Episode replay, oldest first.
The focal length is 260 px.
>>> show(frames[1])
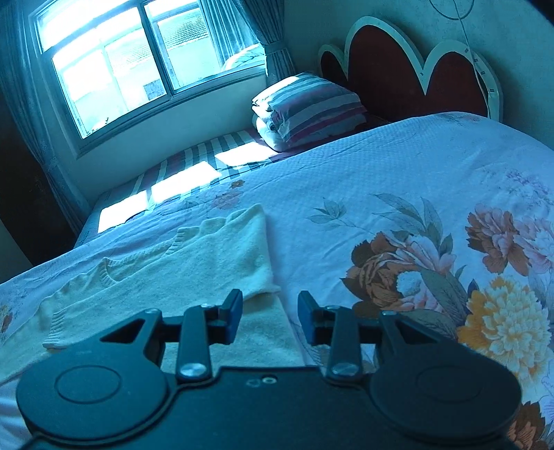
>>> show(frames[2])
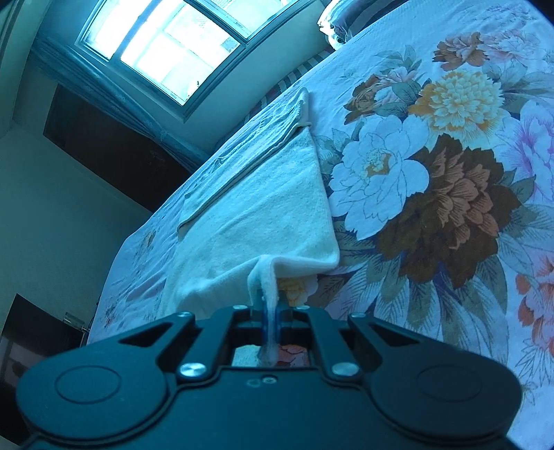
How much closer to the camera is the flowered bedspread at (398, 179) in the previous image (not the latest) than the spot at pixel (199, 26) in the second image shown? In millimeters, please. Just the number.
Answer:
1143
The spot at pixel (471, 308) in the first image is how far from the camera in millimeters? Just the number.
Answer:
172
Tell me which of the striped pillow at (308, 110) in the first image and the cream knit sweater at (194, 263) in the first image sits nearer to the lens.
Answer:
cream knit sweater
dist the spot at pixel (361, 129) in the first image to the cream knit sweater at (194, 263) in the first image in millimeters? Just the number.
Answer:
1193
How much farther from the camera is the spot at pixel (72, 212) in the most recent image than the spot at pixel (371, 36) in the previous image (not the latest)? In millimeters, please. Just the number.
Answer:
1150
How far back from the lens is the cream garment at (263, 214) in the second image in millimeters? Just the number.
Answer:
322
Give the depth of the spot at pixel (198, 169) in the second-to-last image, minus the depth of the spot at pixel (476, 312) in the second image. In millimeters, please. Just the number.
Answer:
1267
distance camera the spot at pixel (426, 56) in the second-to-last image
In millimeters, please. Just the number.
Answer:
748
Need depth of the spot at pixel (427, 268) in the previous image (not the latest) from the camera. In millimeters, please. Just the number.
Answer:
220
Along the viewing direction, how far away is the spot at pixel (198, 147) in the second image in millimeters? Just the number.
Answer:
2204
